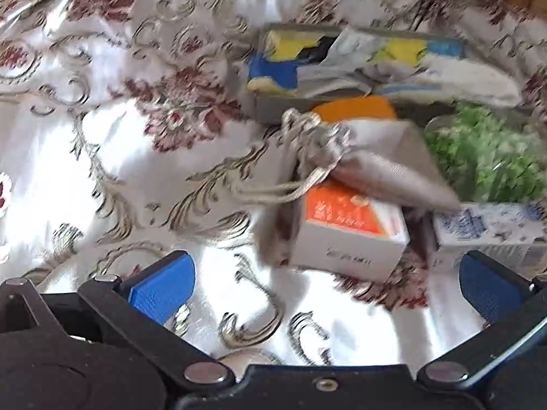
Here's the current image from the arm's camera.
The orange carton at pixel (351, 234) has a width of 0.08 m.
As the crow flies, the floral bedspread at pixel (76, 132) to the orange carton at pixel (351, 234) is 0.24 m.
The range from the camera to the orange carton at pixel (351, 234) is 0.28 m.
